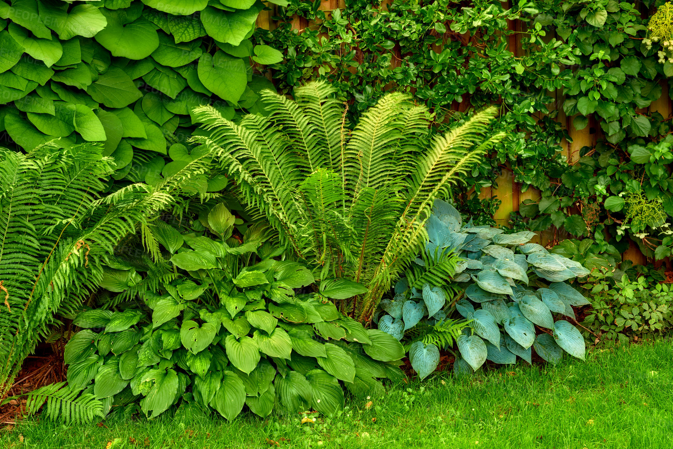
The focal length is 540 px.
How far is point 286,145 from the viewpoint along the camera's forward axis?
3111 mm

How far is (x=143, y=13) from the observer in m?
2.90

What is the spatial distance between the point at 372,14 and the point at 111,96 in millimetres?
1711

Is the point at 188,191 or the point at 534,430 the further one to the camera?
the point at 188,191

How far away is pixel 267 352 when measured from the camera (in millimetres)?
2375

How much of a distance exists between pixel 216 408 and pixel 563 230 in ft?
9.50

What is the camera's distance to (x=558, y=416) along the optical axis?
2.31 metres

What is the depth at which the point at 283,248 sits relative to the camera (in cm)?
297

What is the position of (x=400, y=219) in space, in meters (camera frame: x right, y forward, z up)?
(0.33, 2.80, 0.02)

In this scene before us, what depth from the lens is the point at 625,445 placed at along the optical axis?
208 cm

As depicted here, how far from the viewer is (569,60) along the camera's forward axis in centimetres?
354

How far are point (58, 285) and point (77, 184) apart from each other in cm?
50

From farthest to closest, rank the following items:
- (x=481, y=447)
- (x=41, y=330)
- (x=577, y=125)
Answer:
1. (x=577, y=125)
2. (x=41, y=330)
3. (x=481, y=447)

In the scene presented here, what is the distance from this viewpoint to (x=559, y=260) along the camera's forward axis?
3.15 metres

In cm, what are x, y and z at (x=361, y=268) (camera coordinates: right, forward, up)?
(14, 297, -24)

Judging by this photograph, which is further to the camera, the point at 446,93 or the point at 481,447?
the point at 446,93

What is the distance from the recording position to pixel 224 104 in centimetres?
317

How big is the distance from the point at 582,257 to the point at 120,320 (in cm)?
287

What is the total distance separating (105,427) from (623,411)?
7.32 ft

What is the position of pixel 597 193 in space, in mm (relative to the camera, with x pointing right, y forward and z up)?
(1824, 3793, 217)

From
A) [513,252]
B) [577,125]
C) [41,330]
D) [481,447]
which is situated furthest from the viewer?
[577,125]

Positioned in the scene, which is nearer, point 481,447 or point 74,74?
point 481,447

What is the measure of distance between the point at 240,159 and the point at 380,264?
997 millimetres
